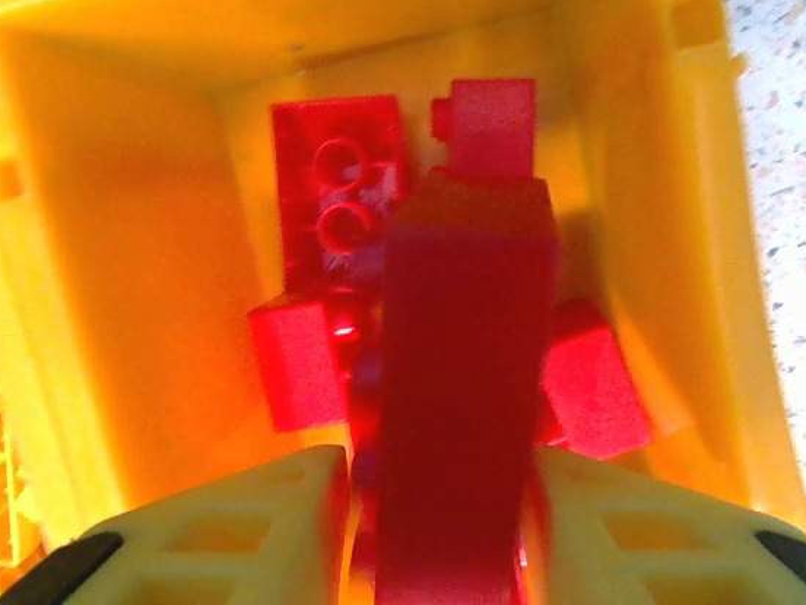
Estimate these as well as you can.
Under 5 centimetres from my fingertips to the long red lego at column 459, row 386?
yes

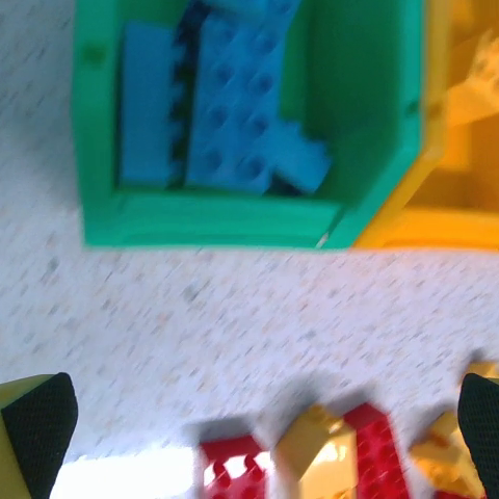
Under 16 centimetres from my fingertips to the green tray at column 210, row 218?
yes

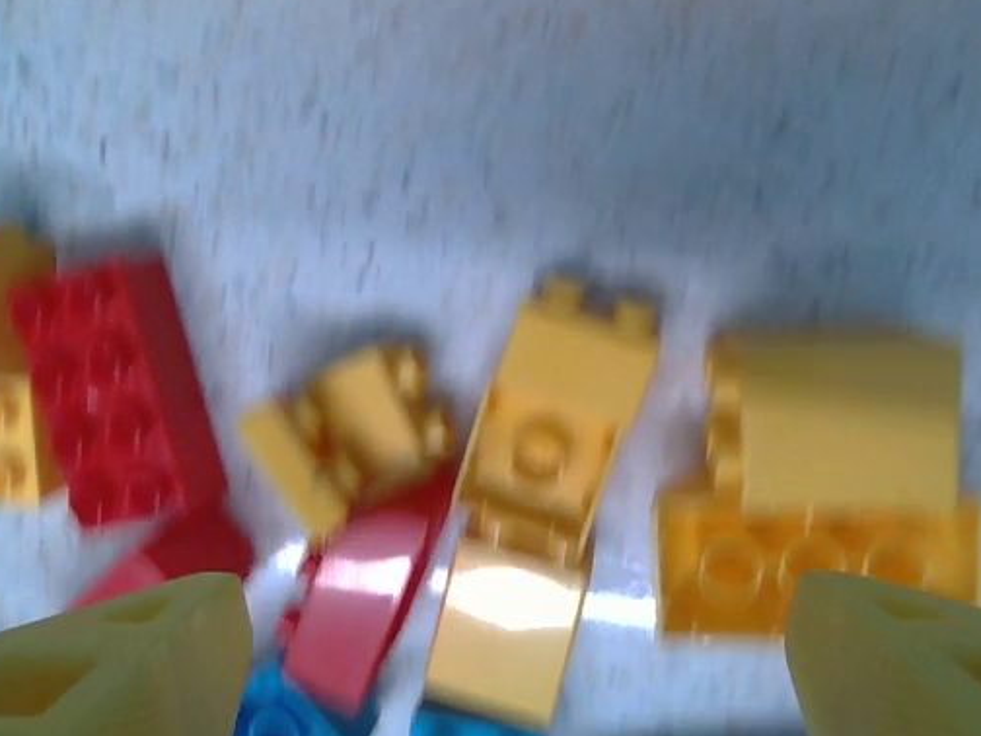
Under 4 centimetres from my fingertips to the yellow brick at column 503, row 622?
no

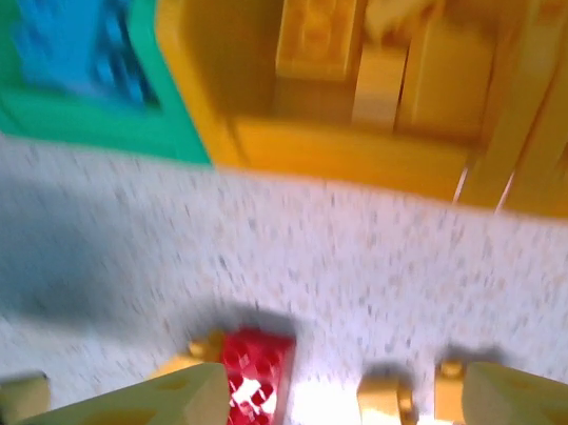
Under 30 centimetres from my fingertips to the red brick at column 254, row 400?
yes

